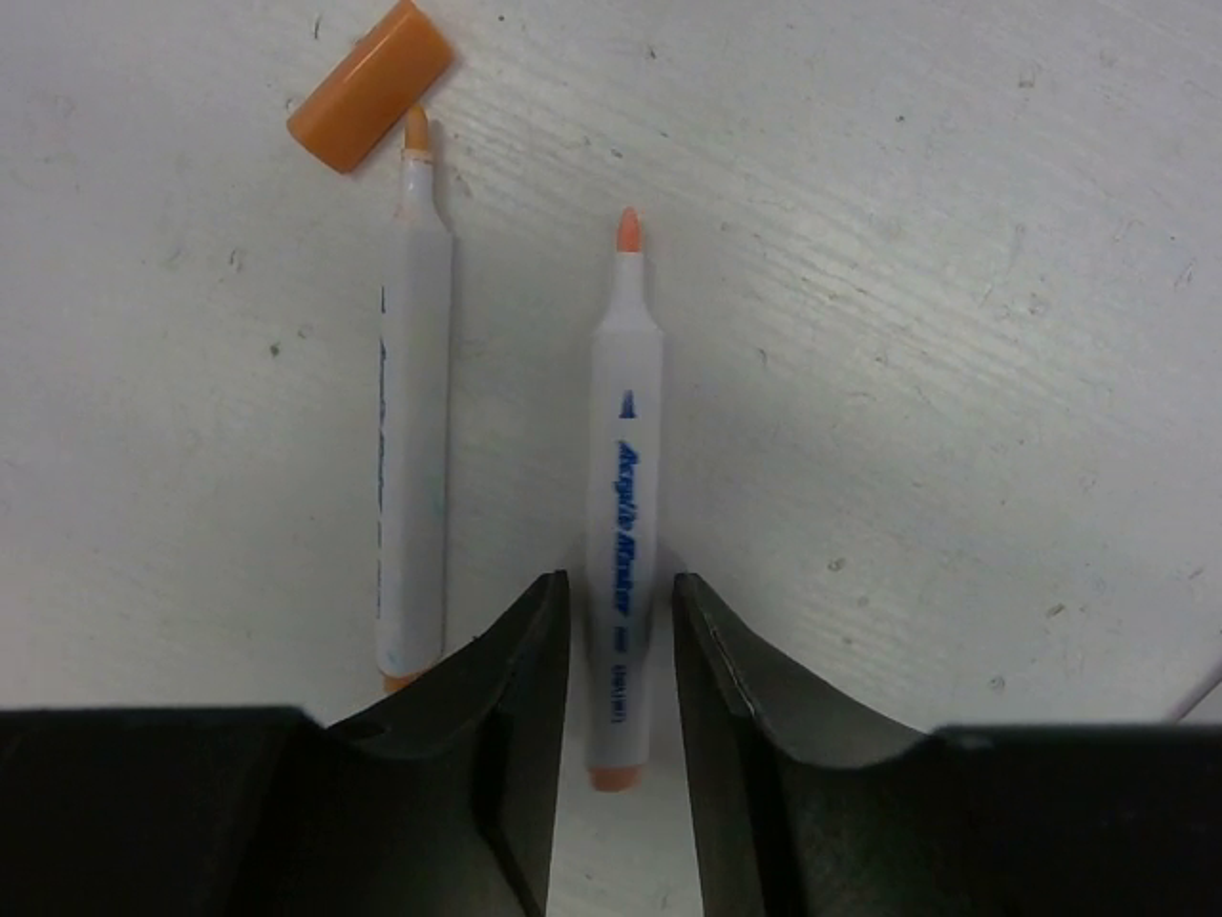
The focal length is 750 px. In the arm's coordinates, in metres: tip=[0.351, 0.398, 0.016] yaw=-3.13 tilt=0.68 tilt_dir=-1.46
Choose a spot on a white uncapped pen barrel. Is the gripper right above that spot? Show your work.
White uncapped pen barrel: pixel (621, 480)
Where the gripper would land: (619, 560)
Offset right in the picture ~ 0.001 m
Offset up in the picture ~ 0.017 m
Picture right, in the arm's axes = (cos(yaw), sin(yaw)) = (cos(-3.13), sin(-3.13)) = (-1.000, -0.012)
Picture up, in the arm's axes = (-sin(yaw), cos(yaw)) = (0.012, -1.000)
Move = offset right * picture right + offset up * picture up = 0.001 * (-1.000, -0.012) + 0.017 * (0.012, -1.000) = (-0.001, -0.017) m
New position = tip + move = (0.351, 0.398) + (-0.001, -0.017) = (0.350, 0.381) m
Length of the move = sqrt((-0.001)**2 + (-0.017)**2) = 0.017 m
Lined up (within 0.02 m)? 0.017 < 0.02, so yes
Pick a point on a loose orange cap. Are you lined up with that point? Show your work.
Loose orange cap: pixel (373, 86)
Where the gripper would land: (619, 560)
Offset right in the picture ~ -0.041 m
Offset up in the picture ~ 0.086 m
Picture right, in the arm's axes = (cos(yaw), sin(yaw)) = (cos(-3.13), sin(-3.13)) = (-1.000, -0.012)
Picture up, in the arm's axes = (-sin(yaw), cos(yaw)) = (0.012, -1.000)
Move = offset right * picture right + offset up * picture up = -0.041 * (-1.000, -0.012) + 0.086 * (0.012, -1.000) = (0.042, -0.086) m
New position = tip + move = (0.351, 0.398) + (0.042, -0.086) = (0.393, 0.312) m
Length of the move = sqrt(0.042**2 + (-0.086)**2) = 0.096 m
Lined up (within 0.02 m)? 0.096 >= 0.02, so no
